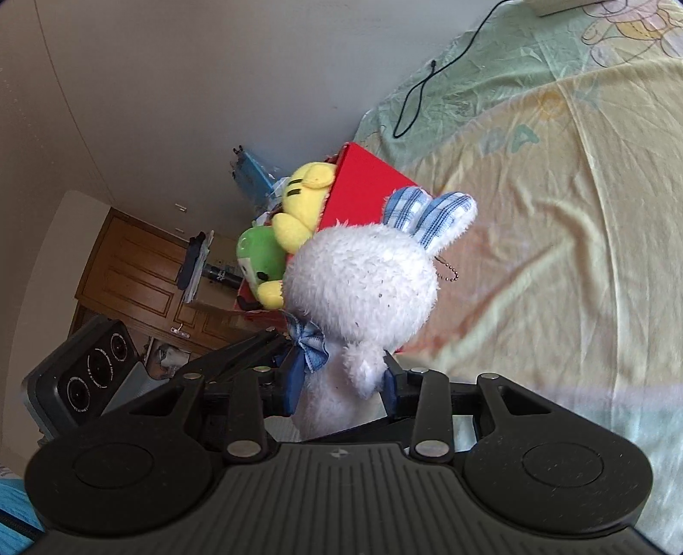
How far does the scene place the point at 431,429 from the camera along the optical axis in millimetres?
63

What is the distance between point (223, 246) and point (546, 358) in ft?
4.945

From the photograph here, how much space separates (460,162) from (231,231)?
1.812 m

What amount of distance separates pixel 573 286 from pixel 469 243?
0.125 meters

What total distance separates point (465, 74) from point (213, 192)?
1382mm

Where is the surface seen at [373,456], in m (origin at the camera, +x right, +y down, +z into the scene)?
(0.006, 0.034, 0.054)

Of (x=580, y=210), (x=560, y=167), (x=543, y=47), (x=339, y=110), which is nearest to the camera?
(x=580, y=210)

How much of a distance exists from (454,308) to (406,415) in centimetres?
20.3

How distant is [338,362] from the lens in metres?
0.123

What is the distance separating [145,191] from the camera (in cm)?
171.4

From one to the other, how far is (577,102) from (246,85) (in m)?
0.833

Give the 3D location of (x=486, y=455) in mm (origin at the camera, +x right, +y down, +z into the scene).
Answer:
(28, 35, 51)

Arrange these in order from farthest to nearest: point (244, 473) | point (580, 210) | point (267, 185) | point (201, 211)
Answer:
point (201, 211), point (267, 185), point (580, 210), point (244, 473)

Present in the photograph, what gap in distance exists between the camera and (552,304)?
0.193 m

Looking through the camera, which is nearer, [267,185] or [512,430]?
[512,430]

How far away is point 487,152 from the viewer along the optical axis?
12.27 inches

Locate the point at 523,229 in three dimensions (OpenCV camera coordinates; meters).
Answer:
(0.154, -0.041, 0.240)

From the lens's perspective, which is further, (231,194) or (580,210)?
(231,194)

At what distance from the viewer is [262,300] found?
29.2cm

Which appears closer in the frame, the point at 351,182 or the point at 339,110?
the point at 351,182

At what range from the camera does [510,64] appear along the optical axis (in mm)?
314

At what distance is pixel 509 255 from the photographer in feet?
0.800

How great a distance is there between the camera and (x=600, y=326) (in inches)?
6.01
